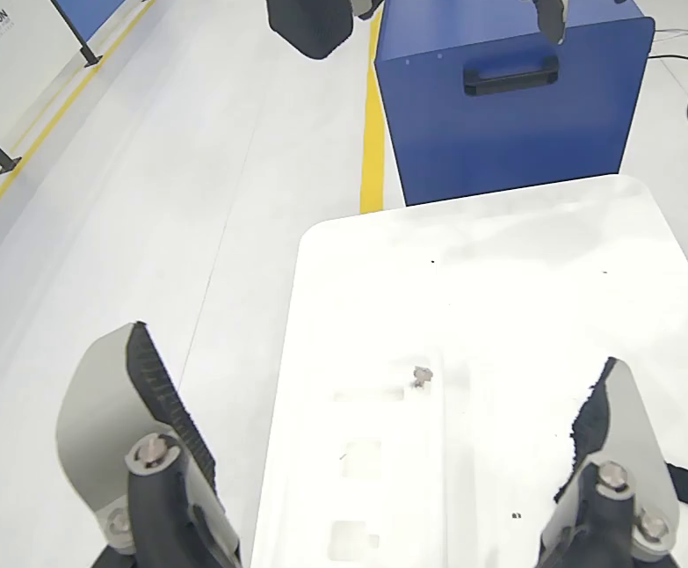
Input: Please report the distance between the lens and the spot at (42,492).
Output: 4.4 ft.
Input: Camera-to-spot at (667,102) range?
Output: 5.5 ft.
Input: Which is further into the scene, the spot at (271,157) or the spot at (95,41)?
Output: The spot at (95,41).
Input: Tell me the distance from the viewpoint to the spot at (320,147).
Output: 7.0 ft.
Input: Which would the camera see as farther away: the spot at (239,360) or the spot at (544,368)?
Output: The spot at (239,360).
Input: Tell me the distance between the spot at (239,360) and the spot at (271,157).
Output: 3.8 ft.
